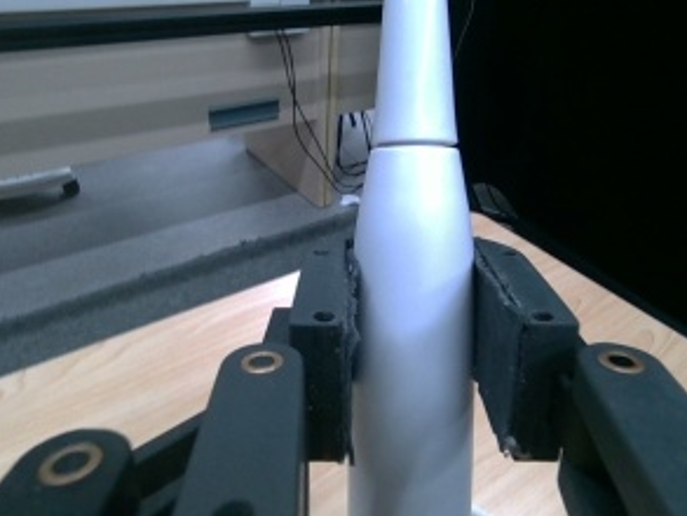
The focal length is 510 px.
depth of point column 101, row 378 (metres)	0.4
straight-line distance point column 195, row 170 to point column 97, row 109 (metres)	0.8
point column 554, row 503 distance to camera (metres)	0.3
